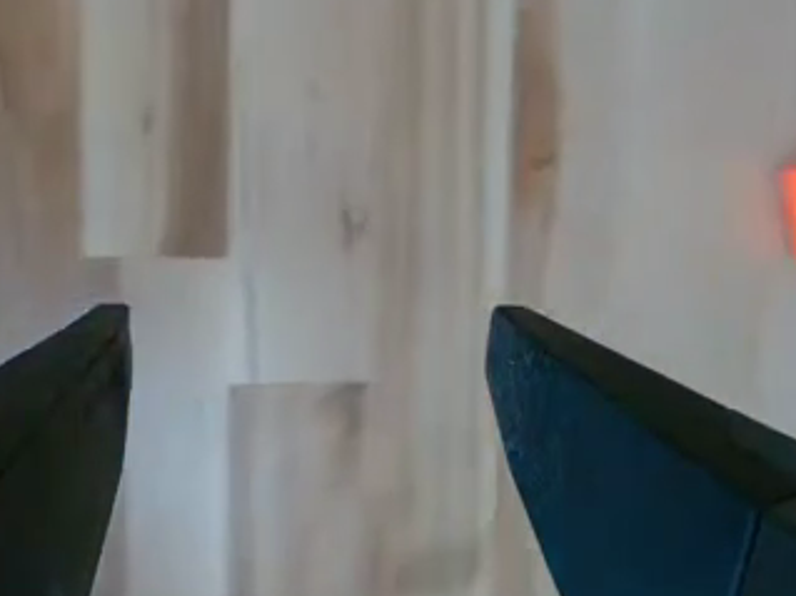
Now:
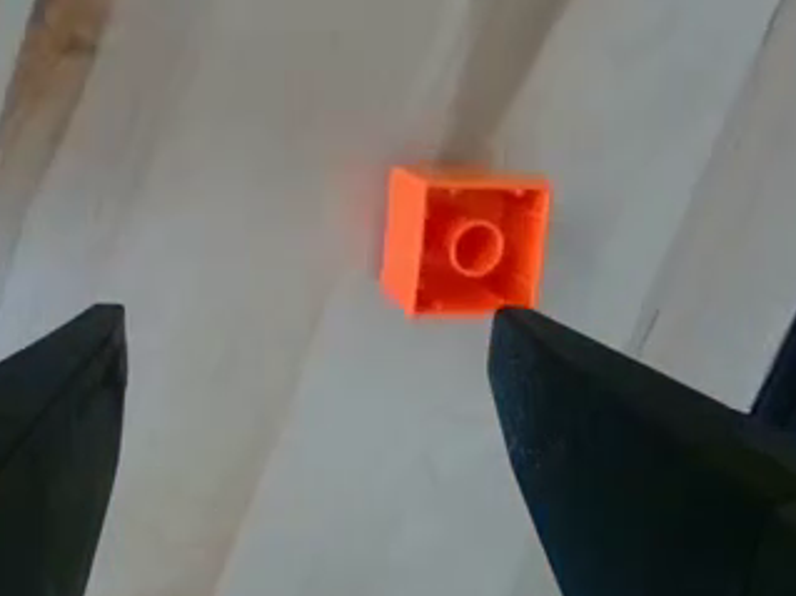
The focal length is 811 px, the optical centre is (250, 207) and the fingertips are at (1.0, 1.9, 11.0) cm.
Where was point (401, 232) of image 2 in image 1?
out of view
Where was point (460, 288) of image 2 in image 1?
out of view
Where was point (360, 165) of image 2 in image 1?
[757, 177]
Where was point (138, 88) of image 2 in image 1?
[591, 176]
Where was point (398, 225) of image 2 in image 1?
out of view
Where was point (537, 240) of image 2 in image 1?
out of view
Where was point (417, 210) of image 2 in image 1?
out of view
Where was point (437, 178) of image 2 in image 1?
out of view
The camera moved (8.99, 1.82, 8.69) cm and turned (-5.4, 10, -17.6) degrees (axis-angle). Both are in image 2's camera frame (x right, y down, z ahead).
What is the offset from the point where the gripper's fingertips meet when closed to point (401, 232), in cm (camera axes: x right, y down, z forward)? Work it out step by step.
In image 1: out of view, so can't triangulate
Depth by eye ≈ 18.9 cm
Right of the camera = (x − centre x) × depth / focal length = (401 − 250) × 18.9 / 811 = 3.5 cm
Down from the camera = (y − centre y) × depth / focal length = (232 − 207) × 18.9 / 811 = 0.6 cm
From the fingertips = (right, down, depth) − fingertips = (3.5, 0.6, 18.9) − (1.0, 1.9, 11.0) = (2.5, -1.3, 7.9) cm
If I closed now, would that point be between the fingertips? no
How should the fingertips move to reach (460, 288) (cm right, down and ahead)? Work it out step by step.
In image 1: out of view, so can't triangulate
Depth by eye ≈ 18.7 cm
Right of the camera = (x − centre x) × depth / focal length = (460 − 250) × 18.7 / 811 = 4.8 cm
Down from the camera = (y − centre y) × depth / focal length = (288 − 207) × 18.7 / 811 = 1.9 cm
From the fingertips = (right, down, depth) − fingertips = (4.8, 1.9, 18.7) − (1.0, 1.9, 11.0) = (3.8, 0.0, 7.7) cm
If I closed now, would that point be between the fingertips? no
